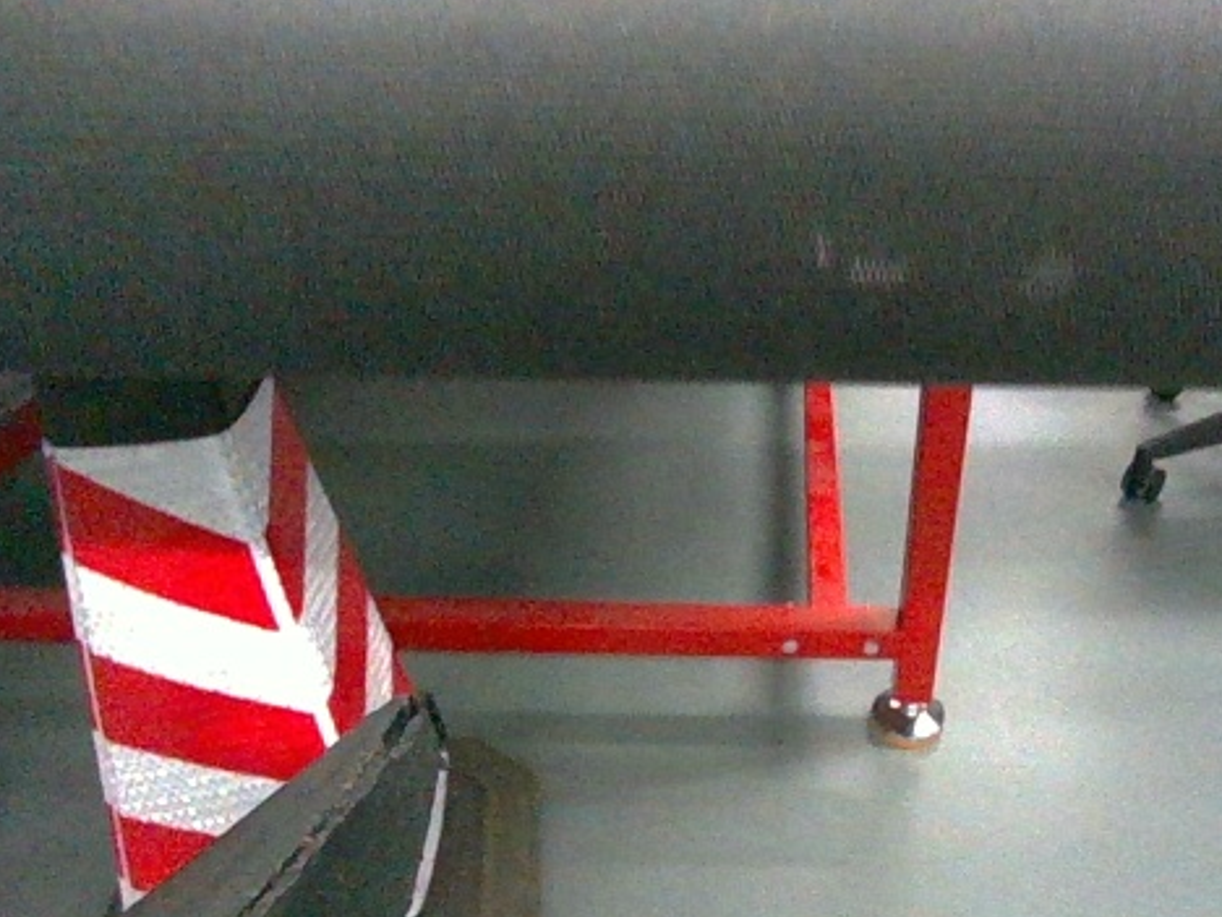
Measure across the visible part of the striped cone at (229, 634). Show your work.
Physical span ≈ 19.8 cm
Endpoints: (88, 675), (369, 594)
Span in pixels = √((369 − 88)² + (675 − 594)²) = 292 px
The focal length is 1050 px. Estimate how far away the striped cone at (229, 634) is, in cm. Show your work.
Distance from the camera = focal length × physical span ÷ span in pixels = 1050 × 19.8 ÷ 292 = 71.2 cm
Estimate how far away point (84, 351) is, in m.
0.26
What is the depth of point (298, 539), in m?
0.72
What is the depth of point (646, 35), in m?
0.21
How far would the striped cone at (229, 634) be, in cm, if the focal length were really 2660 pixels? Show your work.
Distance from the camera = focal length × physical span ÷ span in pixels = 2660 × 19.8 ÷ 292 = 180.4 cm
